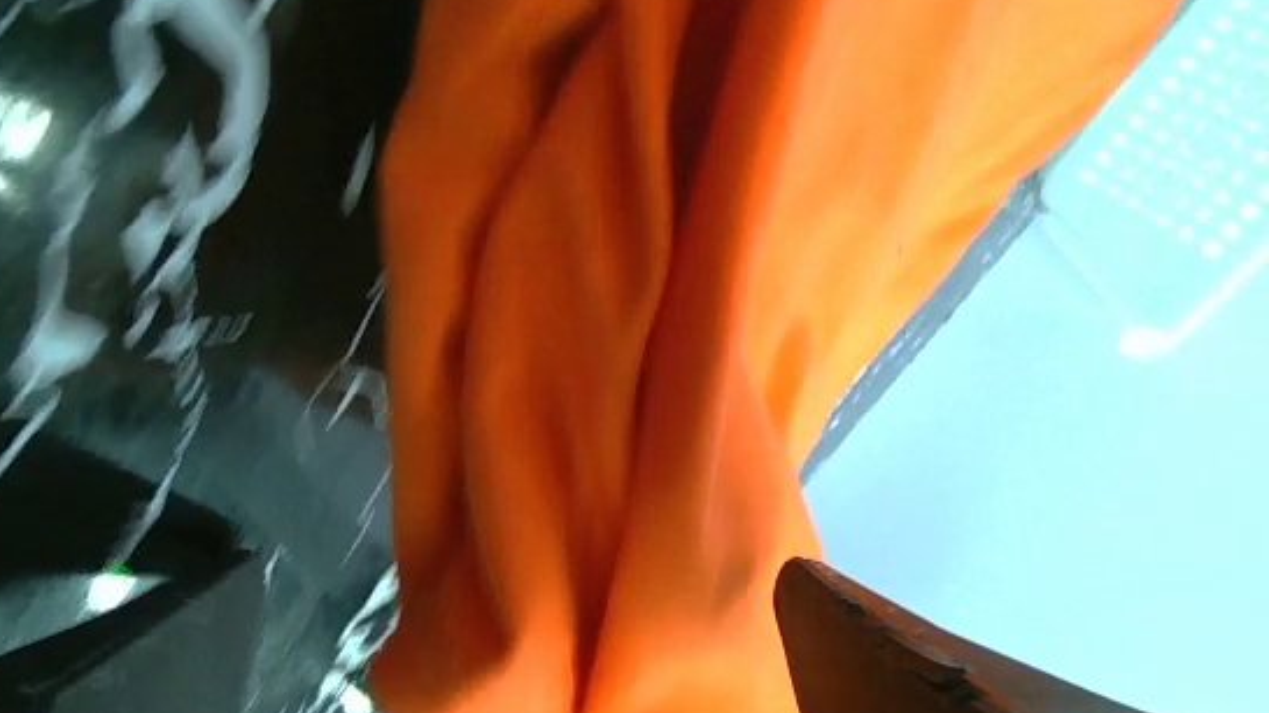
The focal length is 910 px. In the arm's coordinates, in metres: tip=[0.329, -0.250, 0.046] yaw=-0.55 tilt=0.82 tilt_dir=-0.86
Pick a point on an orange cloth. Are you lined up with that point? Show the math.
Orange cloth: pixel (713, 124)
Spot straight below the gripper: (515, 576)
Offset right in the picture ≈ 0.037 m
Offset up in the picture ≈ 0.067 m
Picture right, in the arm's axes = (cos(yaw), sin(yaw)) = (cos(-0.55), sin(-0.55)) = (0.853, -0.523)
Picture up, in the arm's axes = (-sin(yaw), cos(yaw)) = (0.523, 0.853)
Move = offset right × picture right + offset up × picture up = 0.037 × (0.853, -0.523) + 0.067 × (0.523, 0.853) = (0.067, 0.038) m
Target = tip + move = (0.329, -0.250) + (0.067, 0.038) = (0.396, -0.212) m
Length of the move = √(0.067² + 0.038²) = 0.077 m
Lined up (within 0.02 m)? 0.077 ≥ 0.02, so no
